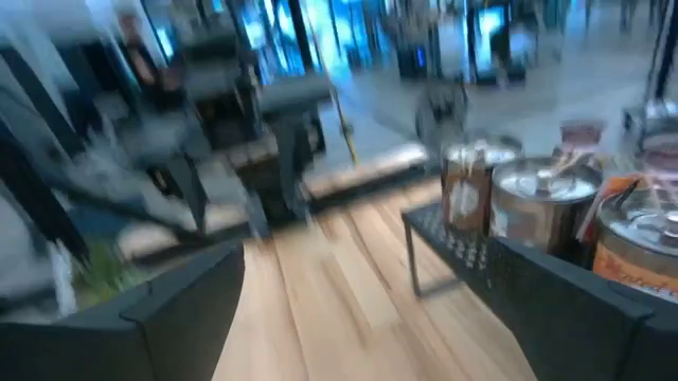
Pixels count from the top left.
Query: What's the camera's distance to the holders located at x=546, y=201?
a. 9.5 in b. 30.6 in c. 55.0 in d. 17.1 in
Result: a
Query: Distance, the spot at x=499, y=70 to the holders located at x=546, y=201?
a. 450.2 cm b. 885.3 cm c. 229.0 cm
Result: a
